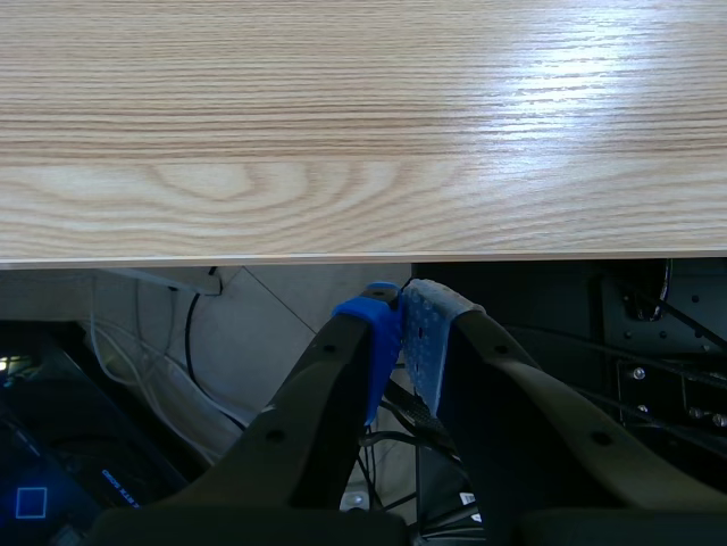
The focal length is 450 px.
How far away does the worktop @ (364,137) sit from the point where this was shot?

0.16 m

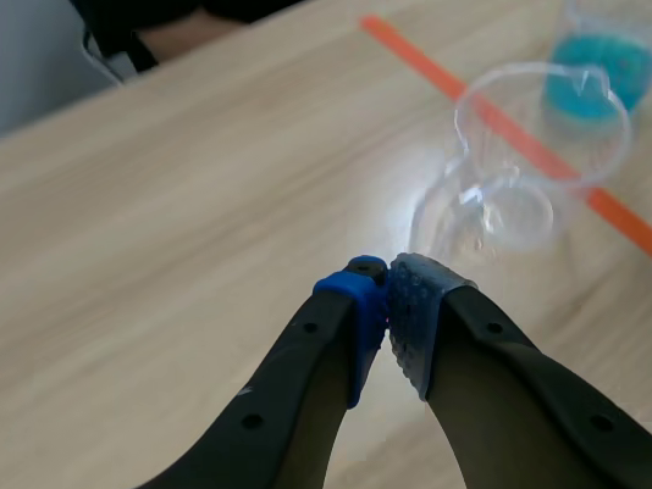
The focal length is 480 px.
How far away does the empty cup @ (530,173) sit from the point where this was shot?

0.35 m

